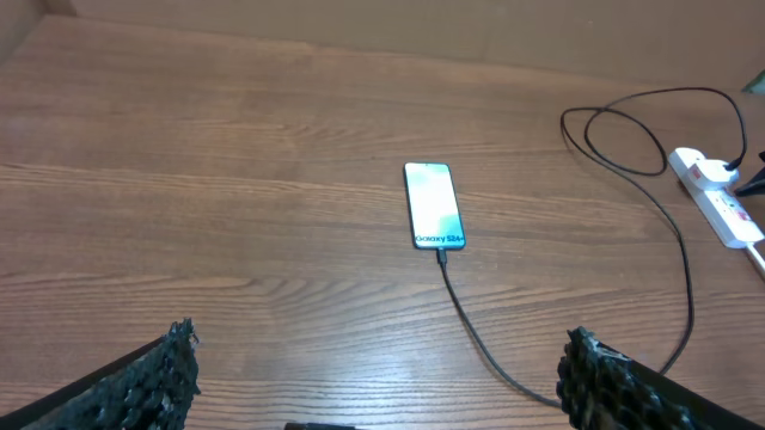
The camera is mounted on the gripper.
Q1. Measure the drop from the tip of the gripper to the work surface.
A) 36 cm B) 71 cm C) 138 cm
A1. A

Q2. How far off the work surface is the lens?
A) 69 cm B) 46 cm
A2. B

